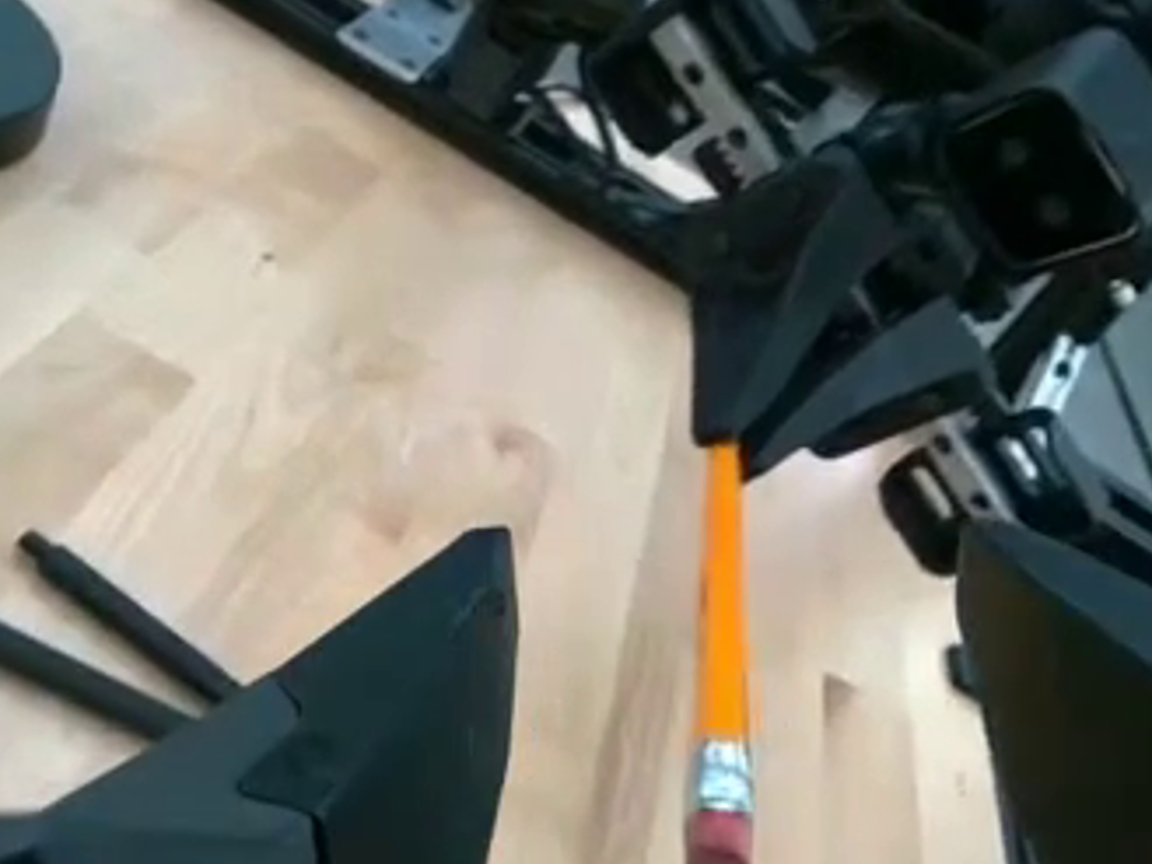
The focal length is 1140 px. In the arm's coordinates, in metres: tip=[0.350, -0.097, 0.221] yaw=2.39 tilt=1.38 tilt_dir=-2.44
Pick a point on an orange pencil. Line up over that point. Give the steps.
Orange pencil: pixel (723, 820)
Where the gripper would land: below the image
Offset right in the image ≈ 0.021 m
Offset up in the image ≈ -0.004 m
Image right, in the arm's axes = (cos(yaw), sin(yaw)) = (cos(2.39), sin(2.39)) = (-0.731, 0.683)
Image up, in the arm's axes = (-sin(yaw), cos(yaw)) = (-0.683, -0.731)
Move = offset right × image right + offset up × image up = 0.021 × (-0.731, 0.683) + (-0.004) × (-0.683, -0.731) = (-0.013, 0.017) m
Goal = tip + move = (0.350, -0.097) + (-0.013, 0.017) = (0.337, -0.080) m
Length of the move = √((-0.013)² + 0.017²) = 0.021 m
Lined up before the move (within 0.02 m)? 0.021 ≥ 0.02, so no
